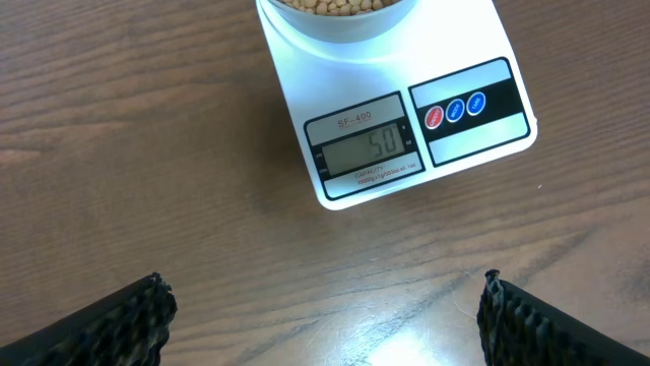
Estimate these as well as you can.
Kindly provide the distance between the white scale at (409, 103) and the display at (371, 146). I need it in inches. Roughly 1.5 in.
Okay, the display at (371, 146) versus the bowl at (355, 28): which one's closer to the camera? The bowl.
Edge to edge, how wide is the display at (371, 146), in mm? Roughly 20 mm.
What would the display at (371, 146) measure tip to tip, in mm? Roughly 51 mm.
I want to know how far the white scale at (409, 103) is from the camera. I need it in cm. Roughly 21.6 cm.
